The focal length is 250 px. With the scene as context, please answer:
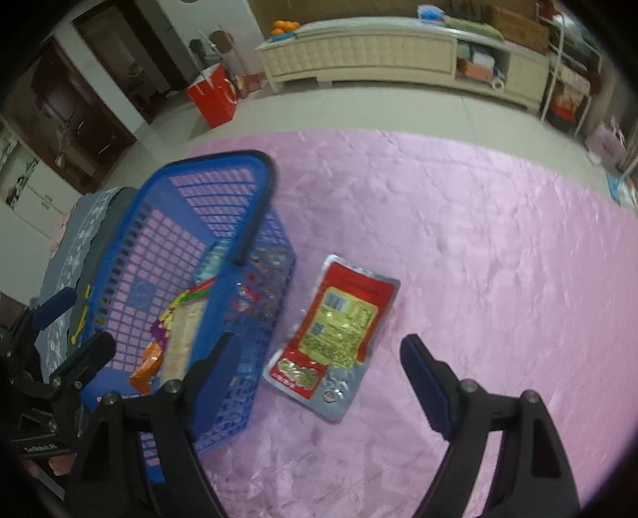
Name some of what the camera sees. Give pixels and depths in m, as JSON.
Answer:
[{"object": "red packet", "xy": [335, 331], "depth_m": 0.227}]

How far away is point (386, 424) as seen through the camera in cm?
18.7

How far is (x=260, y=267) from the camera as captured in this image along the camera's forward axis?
0.207m

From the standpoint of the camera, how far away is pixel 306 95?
1211 mm

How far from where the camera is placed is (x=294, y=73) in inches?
45.39

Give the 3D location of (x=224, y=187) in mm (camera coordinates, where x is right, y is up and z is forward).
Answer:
(-89, 78, 206)

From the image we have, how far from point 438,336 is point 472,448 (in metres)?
0.180

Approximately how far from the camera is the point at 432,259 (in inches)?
9.38

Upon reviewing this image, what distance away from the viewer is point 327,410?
20.4 centimetres

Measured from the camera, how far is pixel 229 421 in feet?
0.612

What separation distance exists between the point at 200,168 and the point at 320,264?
159 millimetres

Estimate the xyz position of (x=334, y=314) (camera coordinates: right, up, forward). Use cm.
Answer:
(1.4, -4.3, 23.3)

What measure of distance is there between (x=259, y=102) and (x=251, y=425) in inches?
68.14

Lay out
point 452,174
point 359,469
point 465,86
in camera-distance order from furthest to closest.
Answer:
1. point 465,86
2. point 452,174
3. point 359,469

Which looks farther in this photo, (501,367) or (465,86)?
(465,86)

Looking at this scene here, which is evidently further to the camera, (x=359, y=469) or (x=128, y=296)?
(x=128, y=296)

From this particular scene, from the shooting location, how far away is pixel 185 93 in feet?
6.742

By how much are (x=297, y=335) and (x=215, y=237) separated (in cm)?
17.5
